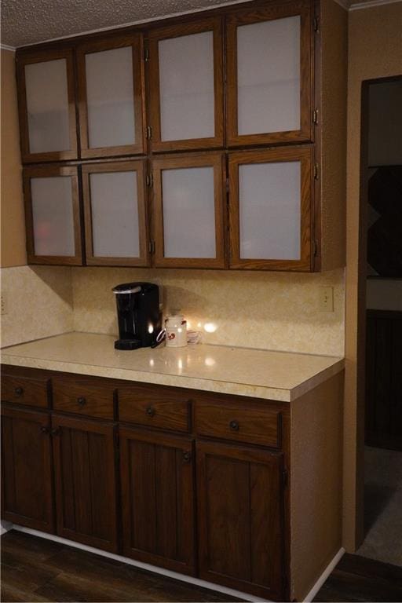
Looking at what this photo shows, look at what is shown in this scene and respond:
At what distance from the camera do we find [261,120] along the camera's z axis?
268 cm

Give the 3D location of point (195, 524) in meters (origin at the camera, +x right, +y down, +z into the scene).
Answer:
(-0.02, 0.91, 2.71)

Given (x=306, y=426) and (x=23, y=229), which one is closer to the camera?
(x=306, y=426)

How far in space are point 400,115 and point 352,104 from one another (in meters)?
1.53

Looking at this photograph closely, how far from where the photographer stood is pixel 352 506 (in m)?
3.01

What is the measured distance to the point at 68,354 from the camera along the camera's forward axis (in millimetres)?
3145

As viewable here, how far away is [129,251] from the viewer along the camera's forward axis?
3.09m

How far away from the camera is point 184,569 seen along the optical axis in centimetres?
276

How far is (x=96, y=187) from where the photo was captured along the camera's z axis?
3158 mm

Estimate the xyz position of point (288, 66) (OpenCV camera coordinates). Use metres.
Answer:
(0.34, -0.92, 2.59)

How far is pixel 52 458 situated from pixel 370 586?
1.51 metres

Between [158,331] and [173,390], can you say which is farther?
[158,331]

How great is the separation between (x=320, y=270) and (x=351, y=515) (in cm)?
118

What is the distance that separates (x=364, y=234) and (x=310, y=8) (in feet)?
3.16

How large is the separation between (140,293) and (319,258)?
95 centimetres

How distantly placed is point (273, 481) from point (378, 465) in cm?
178

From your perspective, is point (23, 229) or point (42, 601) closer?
point (42, 601)

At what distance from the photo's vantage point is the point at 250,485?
8.36 feet

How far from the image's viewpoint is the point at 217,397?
2.59 metres

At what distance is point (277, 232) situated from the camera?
8.88ft

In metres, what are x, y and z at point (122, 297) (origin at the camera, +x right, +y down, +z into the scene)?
(-0.37, -0.02, 3.18)
